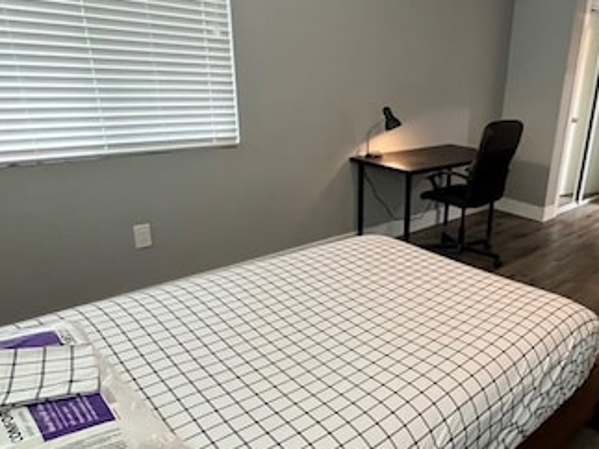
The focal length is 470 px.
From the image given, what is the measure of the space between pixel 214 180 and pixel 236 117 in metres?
0.38

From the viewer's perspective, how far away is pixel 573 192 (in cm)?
443

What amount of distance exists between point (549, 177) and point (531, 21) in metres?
1.38

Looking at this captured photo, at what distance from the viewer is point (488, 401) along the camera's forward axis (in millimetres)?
1166

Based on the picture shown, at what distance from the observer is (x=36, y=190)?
248 centimetres

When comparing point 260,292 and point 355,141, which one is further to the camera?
point 355,141

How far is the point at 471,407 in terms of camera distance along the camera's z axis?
114 cm

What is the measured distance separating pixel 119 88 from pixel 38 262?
0.90 metres

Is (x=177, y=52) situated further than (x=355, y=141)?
No

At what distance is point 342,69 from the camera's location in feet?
10.4

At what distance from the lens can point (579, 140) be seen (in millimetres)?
4261

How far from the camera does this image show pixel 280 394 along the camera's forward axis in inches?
47.8

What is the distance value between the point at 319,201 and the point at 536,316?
80.0 inches

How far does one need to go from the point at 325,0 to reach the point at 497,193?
174 centimetres

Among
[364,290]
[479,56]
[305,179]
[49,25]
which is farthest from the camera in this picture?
[479,56]

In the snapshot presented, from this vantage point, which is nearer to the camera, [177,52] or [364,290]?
[364,290]

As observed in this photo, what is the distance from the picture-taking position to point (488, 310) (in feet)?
5.00

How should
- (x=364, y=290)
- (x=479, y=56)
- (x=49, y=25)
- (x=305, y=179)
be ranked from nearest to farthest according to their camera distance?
1. (x=364, y=290)
2. (x=49, y=25)
3. (x=305, y=179)
4. (x=479, y=56)

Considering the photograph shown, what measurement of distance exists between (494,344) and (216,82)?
2.12m

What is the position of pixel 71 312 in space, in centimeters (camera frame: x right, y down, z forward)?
(-68, 29, 170)

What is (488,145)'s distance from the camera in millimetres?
2993

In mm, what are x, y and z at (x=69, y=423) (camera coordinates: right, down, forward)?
(-406, 377, 998)

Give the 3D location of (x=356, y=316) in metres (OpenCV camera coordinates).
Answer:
(0.21, 0.31, 1.57)
